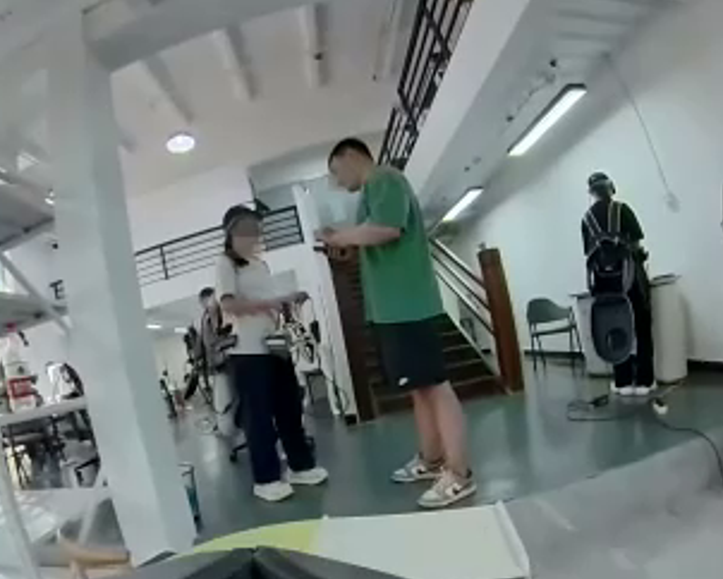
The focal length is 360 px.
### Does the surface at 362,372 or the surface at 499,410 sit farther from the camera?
surface at 362,372

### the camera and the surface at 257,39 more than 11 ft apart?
Yes

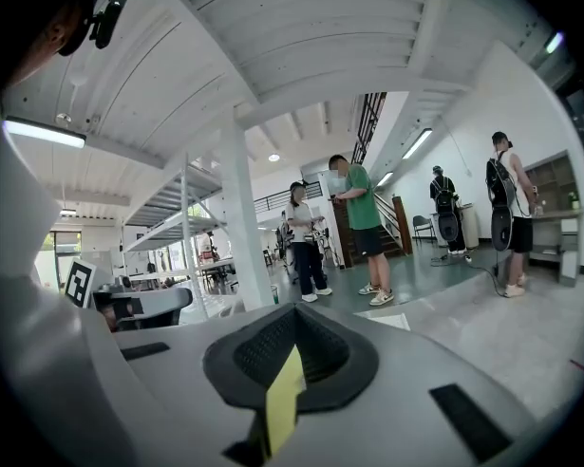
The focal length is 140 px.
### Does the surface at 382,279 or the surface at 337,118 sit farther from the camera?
surface at 337,118

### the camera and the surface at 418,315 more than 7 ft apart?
No

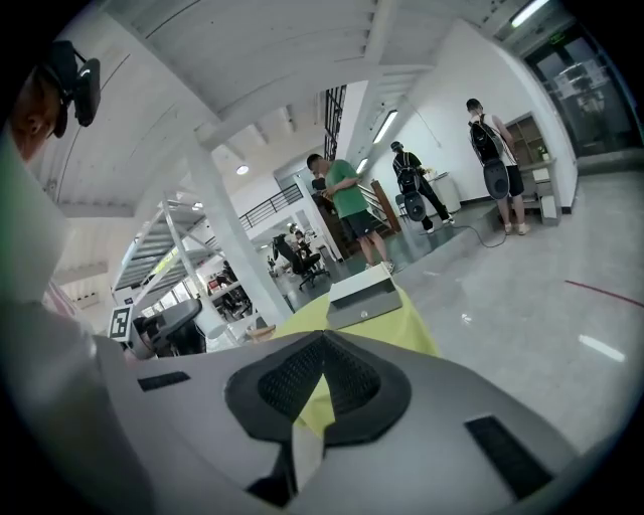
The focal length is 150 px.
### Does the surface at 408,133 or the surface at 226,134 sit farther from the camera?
surface at 408,133

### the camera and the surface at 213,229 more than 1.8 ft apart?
Yes

